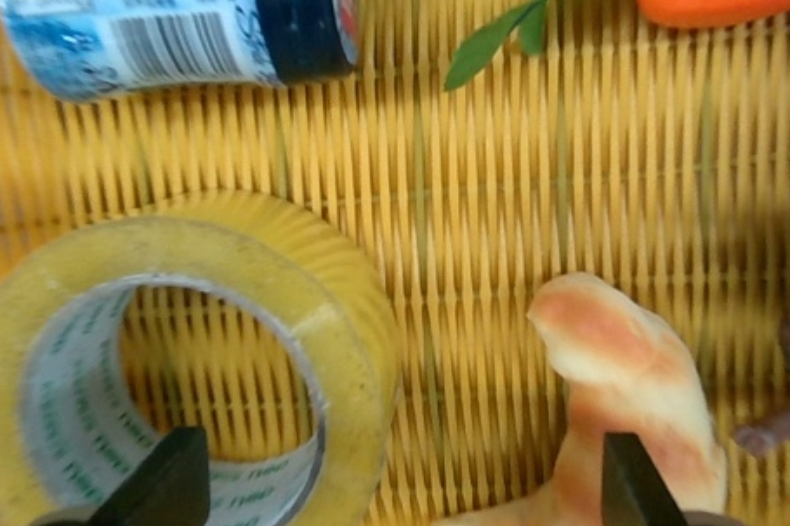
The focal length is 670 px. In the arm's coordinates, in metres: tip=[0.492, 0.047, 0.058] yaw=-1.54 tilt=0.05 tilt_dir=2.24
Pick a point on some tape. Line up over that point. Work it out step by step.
Tape: at (339, 358)
Where the gripper would land: (426, 364)
Offset right in the picture: about -0.018 m
Offset up in the picture: about 0.021 m
Picture right, in the arm's axes = (cos(yaw), sin(yaw)) = (cos(-1.54), sin(-1.54)) = (0.031, -1.000)
Picture up, in the arm's axes = (-sin(yaw), cos(yaw)) = (1.000, 0.031)
Move = offset right * picture right + offset up * picture up = -0.018 * (0.031, -1.000) + 0.021 * (1.000, 0.031) = (0.020, 0.019) m
Goal = tip + move = (0.492, 0.047) + (0.020, 0.019) = (0.512, 0.066) m
Distance to move = sqrt(0.020^2 + 0.019^2) = 0.028 m
Lined up to begin with (within 0.02 m)? 0.028 >= 0.02, so no
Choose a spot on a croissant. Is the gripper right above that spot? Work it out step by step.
Croissant: at (634, 382)
Where the gripper would land: (426, 364)
Offset right in the picture: about 0.060 m
Offset up in the picture: about 0.005 m (measured parallel to the ground, though from here the point appears below the landing spot)
Picture right, in the arm's axes = (cos(yaw), sin(yaw)) = (cos(-1.54), sin(-1.54)) = (0.031, -1.000)
Picture up, in the arm's axes = (-sin(yaw), cos(yaw)) = (1.000, 0.031)
Move = offset right * picture right + offset up * picture up = 0.060 * (0.031, -1.000) + 0.005 * (1.000, 0.031) = (0.007, -0.060) m
Goal = tip + move = (0.492, 0.047) + (0.007, -0.060) = (0.499, -0.013) m
Distance to move = sqrt(0.007^2 + (-0.060)^2) = 0.060 m
Lined up (within 0.02 m)? 0.060 >= 0.02, so no
